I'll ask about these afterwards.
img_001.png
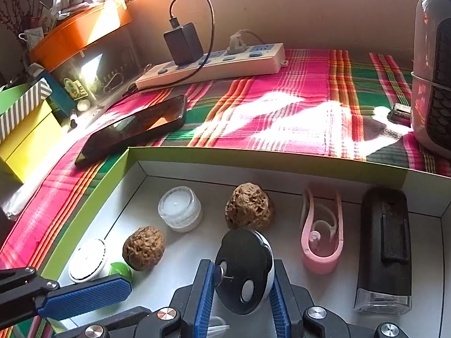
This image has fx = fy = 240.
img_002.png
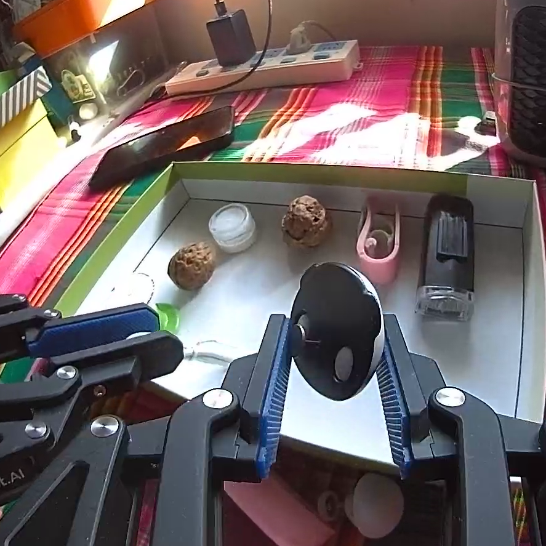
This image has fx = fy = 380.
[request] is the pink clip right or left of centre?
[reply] Right.
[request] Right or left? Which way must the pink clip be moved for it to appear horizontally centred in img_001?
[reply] Left.
